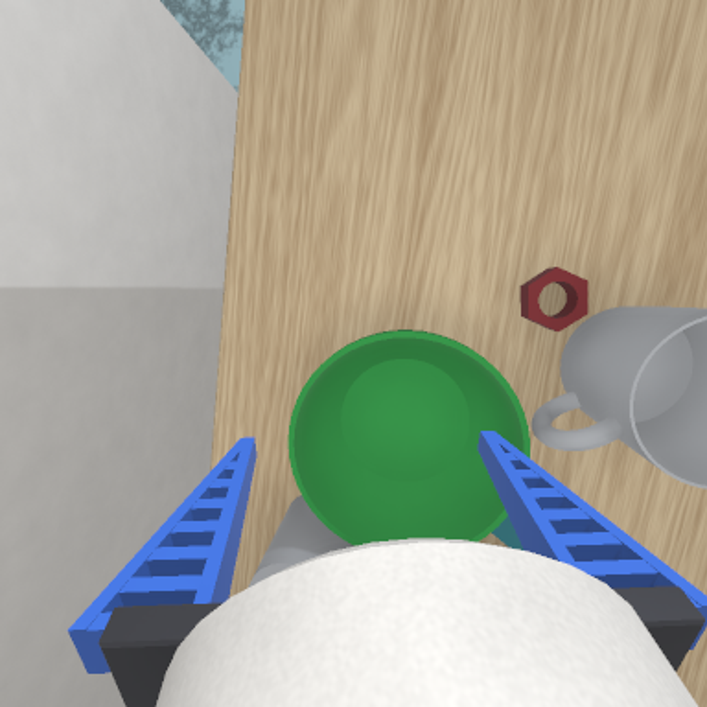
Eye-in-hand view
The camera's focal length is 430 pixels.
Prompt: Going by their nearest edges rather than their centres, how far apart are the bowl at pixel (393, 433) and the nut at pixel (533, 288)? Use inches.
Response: 1.6

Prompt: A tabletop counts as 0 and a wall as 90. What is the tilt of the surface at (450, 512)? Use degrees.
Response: 70

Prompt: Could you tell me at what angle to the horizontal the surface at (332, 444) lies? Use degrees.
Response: 51

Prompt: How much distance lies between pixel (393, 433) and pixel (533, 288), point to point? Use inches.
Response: 4.8

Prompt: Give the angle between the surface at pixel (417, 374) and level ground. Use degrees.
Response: 0

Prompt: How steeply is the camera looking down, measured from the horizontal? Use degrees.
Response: 79

